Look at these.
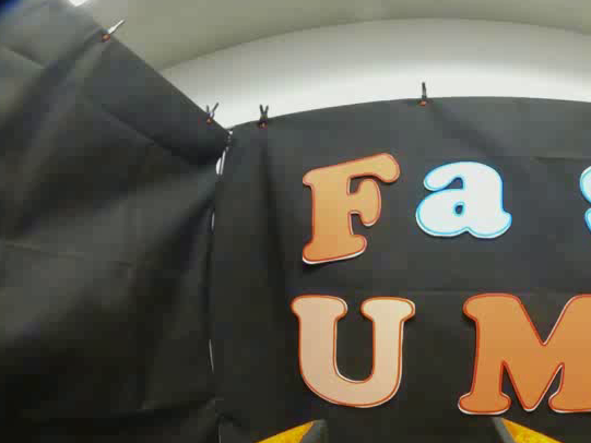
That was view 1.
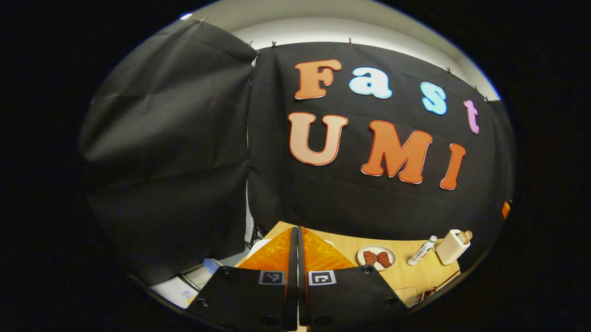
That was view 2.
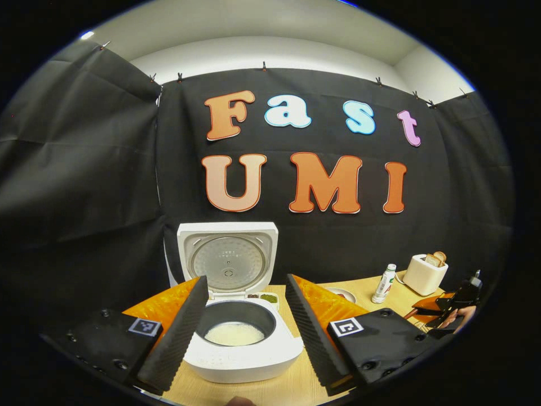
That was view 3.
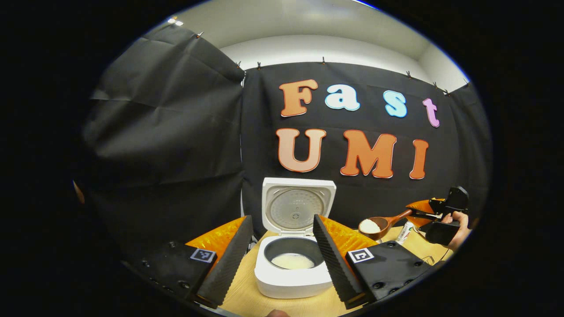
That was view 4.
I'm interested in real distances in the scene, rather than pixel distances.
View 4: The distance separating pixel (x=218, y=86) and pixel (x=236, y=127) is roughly 367 mm.
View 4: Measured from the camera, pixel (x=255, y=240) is 1063 mm away.
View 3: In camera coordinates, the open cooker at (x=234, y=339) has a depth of 341 mm.
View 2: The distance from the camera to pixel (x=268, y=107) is 833 mm.
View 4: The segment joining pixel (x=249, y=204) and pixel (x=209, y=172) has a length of 467 mm.
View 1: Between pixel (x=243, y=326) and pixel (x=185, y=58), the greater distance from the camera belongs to pixel (x=185, y=58).
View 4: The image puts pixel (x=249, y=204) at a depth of 1027 mm.
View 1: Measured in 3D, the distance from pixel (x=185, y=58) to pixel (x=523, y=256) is 2370 mm.
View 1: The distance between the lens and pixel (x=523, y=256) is 658 mm.
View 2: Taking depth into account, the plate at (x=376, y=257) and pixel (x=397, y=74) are 1066 mm apart.
